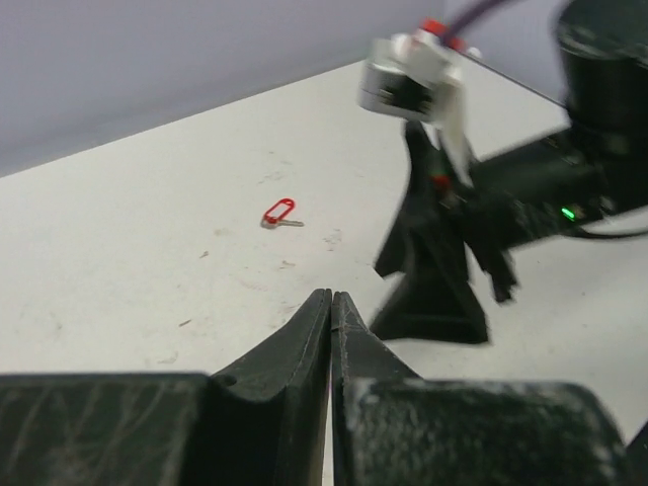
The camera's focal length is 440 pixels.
Looking from the camera, how much further away is the spot at (550,301) than the spot at (637,95) (meters)?
Answer:
0.311
Looking from the camera, how much further away is the spot at (184,79) than the spot at (268,256) (meters)?
Answer:
0.203
Looking from the camera, how much further away is the spot at (161,60) than the spot at (0,301) (meters)?
Answer:
0.205
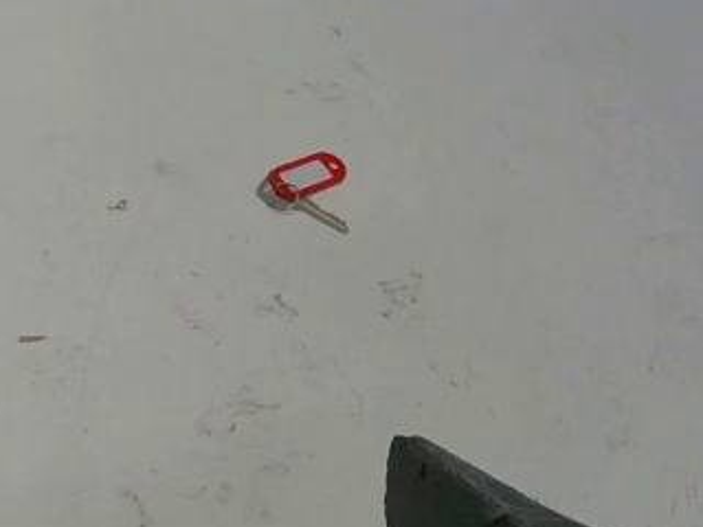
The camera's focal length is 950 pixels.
Looking from the camera, how much further away is the spot at (240,113) than the spot at (361,460) (meters)?
Answer:
0.105
